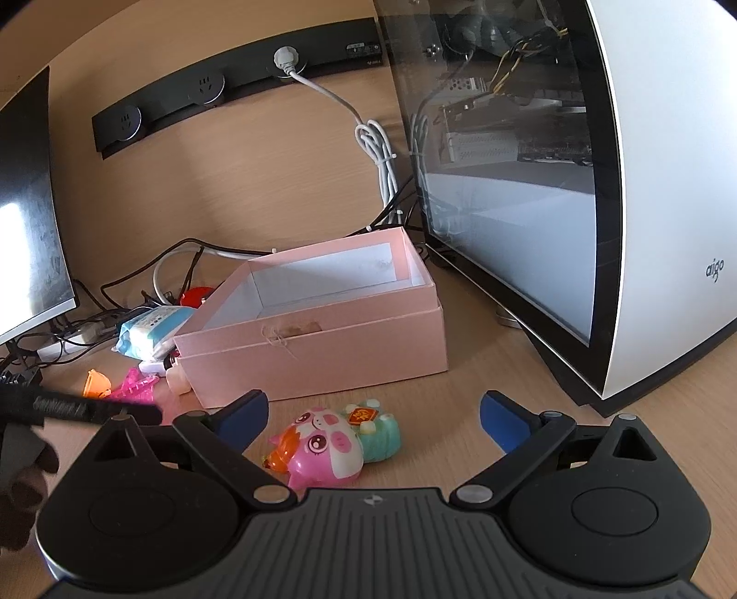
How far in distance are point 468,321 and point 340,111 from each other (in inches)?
14.34

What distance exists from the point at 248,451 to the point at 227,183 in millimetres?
413

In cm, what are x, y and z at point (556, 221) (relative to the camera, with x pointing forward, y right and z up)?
(17.1, 10.4, 4.9)

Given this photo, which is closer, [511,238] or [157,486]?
[157,486]

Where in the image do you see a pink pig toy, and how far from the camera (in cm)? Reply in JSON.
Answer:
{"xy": [322, 449], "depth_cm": 15.1}

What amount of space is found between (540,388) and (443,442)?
7.4 centimetres

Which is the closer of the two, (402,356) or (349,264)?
(402,356)

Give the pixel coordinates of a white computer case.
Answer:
(667, 184)

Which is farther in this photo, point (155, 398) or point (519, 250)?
point (155, 398)

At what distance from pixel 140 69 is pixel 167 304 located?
39.7 cm

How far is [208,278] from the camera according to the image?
20.24 inches

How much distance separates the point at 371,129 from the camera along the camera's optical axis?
0.431m

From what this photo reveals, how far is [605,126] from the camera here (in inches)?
3.95

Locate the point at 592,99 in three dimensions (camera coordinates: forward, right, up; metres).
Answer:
(0.101, 0.092, 0.088)

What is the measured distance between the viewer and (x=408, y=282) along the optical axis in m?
0.388

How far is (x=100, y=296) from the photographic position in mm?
486

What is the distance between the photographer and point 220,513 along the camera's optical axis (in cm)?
4.7

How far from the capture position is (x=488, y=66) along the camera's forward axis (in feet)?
0.628

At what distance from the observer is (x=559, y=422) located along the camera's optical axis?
0.079 metres
